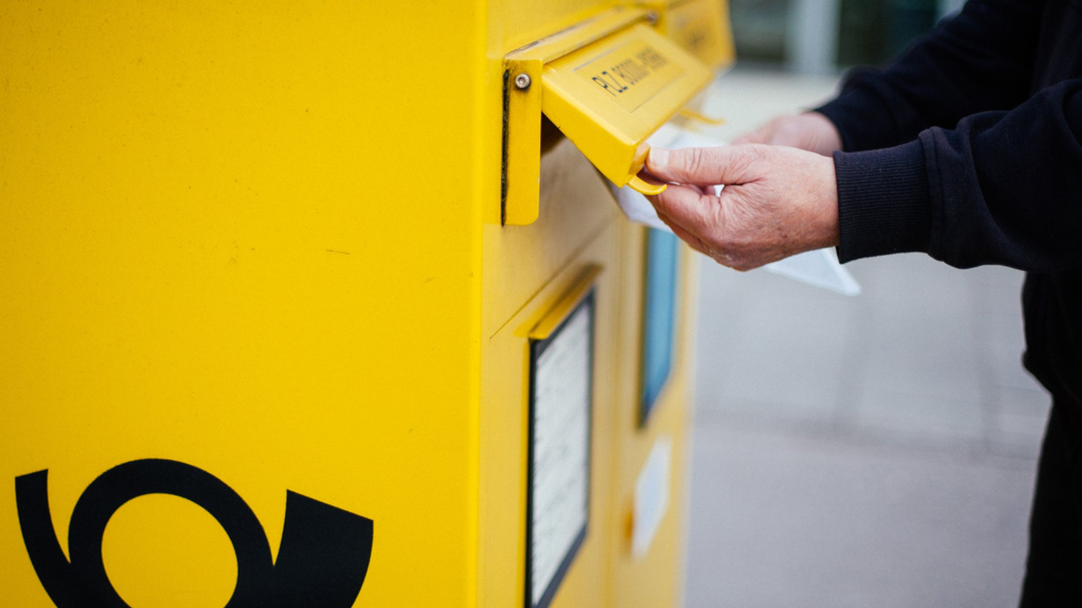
Camera distance of the dark sweater cuff seen at 882,201? A rough figure will do. Tell me briefly.
=> That's 4 feet.
